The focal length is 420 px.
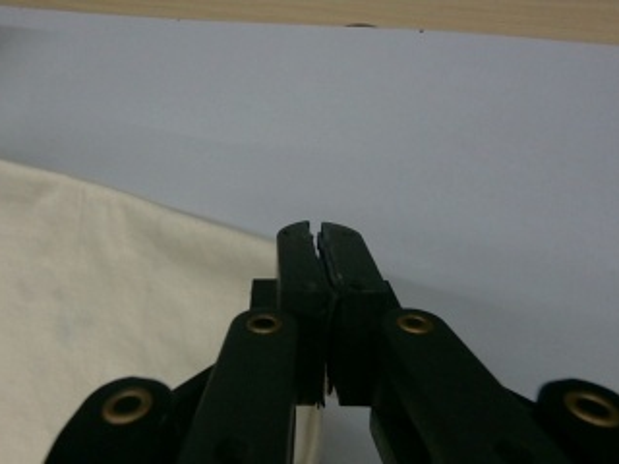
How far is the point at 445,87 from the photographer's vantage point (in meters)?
0.255

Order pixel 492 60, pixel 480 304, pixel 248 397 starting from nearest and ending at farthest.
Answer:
1. pixel 248 397
2. pixel 480 304
3. pixel 492 60

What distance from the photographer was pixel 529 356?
17.5 cm

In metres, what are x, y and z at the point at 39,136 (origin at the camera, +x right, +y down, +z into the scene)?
(-0.200, -0.071, 0.296)

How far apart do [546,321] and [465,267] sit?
0.125ft

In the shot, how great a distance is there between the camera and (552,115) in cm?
23.4

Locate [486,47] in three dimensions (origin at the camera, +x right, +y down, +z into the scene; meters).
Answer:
(0.109, -0.115, 0.267)

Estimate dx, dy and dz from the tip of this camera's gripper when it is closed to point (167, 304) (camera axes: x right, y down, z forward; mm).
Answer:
(-62, 25, 63)

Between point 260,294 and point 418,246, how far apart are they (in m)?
0.134

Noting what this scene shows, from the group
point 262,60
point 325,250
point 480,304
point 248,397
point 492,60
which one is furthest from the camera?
point 262,60

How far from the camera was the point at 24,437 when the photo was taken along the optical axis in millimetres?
173

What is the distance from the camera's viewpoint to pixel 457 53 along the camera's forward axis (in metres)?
0.268

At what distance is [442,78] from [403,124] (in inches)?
1.70

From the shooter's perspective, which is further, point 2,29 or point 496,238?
point 2,29

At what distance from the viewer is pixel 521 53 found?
0.260 metres

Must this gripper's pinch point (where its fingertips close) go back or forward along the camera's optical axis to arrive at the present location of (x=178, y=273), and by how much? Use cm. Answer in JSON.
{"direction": "forward", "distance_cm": 6.8}

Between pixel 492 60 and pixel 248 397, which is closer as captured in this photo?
pixel 248 397

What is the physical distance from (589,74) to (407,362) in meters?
0.253

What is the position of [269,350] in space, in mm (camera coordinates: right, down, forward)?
(-6, 18, 64)

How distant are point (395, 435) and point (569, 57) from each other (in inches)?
10.47

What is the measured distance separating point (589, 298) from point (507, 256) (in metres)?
0.035

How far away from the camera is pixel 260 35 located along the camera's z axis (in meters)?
0.313

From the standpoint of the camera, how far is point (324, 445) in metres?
0.167

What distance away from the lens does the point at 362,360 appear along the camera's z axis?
0.079 metres

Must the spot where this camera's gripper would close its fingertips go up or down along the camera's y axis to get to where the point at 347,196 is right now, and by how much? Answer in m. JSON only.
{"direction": "up", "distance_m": 0.025}

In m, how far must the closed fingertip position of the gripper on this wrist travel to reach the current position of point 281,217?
0.115

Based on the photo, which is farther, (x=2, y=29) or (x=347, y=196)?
(x=2, y=29)
